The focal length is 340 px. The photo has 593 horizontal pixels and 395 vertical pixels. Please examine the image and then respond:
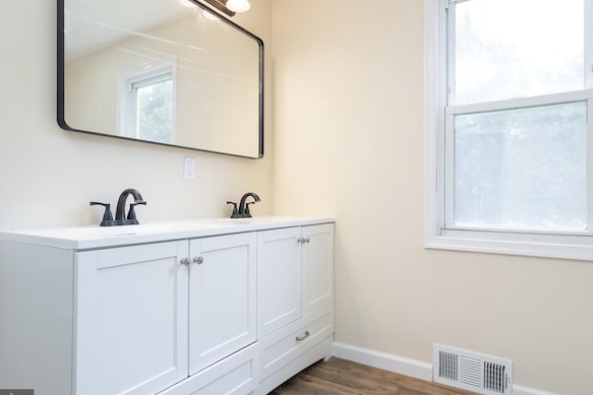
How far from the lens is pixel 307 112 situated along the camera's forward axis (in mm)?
2344

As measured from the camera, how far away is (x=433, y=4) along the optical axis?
1924mm

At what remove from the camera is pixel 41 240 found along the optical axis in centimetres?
100

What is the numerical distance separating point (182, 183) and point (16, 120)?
29.9 inches

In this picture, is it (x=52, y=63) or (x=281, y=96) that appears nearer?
(x=52, y=63)

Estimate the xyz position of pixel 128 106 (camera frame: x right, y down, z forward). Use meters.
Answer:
(-0.76, -0.41, 1.53)

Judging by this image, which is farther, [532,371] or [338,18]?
[338,18]

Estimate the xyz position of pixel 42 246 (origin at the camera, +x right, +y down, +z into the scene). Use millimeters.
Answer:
(-752, 144, 1000)

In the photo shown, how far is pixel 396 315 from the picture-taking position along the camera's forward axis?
2.04 metres

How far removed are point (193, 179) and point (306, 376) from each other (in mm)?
1279

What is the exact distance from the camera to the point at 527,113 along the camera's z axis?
1.77 metres

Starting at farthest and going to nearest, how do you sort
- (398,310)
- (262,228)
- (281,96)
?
(281,96), (398,310), (262,228)

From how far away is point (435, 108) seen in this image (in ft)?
6.35

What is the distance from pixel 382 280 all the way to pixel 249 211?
0.94 meters

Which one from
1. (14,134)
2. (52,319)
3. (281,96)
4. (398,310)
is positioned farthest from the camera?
(281,96)

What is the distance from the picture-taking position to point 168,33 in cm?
171

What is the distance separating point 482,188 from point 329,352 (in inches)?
52.7

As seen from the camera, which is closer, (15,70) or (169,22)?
(15,70)

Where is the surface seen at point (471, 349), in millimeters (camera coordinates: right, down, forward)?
(923, 806, 1842)

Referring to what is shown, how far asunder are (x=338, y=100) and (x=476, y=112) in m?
0.80

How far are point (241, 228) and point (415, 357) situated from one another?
1.30m

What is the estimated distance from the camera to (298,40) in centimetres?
239

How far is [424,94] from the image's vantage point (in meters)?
1.95
